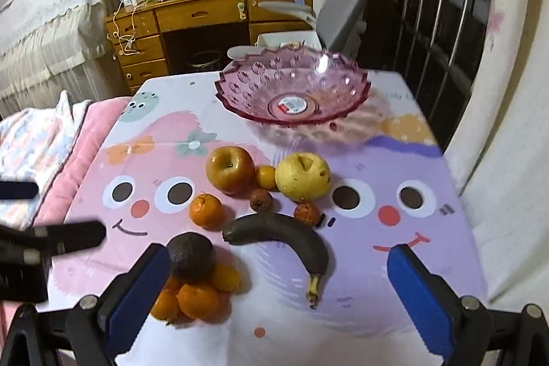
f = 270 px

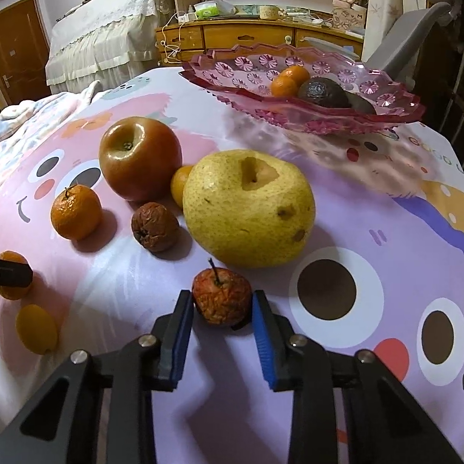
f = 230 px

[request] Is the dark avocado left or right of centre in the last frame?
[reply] right
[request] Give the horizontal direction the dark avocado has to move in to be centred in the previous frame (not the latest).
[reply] right
